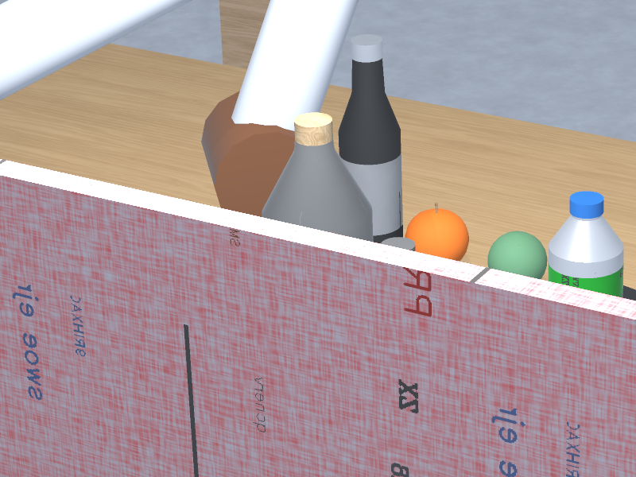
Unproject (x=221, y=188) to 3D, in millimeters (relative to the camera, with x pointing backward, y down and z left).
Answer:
(-2055, -44, 85)

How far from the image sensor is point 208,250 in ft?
4.472

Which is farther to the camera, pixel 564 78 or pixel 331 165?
pixel 564 78

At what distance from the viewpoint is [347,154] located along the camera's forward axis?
2.226 metres

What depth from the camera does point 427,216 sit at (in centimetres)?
225.0

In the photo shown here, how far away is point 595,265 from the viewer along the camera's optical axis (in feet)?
6.670

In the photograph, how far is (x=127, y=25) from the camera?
6.584 ft

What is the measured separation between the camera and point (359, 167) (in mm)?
2224

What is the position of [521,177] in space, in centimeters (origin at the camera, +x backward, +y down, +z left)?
(-246.1, -6.4, -21.5)

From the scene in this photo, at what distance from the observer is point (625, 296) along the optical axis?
2185mm

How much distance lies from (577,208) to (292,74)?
276 mm

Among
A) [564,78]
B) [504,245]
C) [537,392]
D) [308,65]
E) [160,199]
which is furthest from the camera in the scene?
[564,78]

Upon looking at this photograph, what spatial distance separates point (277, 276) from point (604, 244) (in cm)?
74.6

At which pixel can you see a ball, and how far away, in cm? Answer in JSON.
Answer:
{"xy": [518, 254], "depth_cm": 219.0}

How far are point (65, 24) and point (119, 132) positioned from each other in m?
0.625

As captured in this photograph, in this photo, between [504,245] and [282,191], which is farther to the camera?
[504,245]

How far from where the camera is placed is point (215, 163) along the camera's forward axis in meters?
2.063

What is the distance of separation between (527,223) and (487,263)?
9.9cm
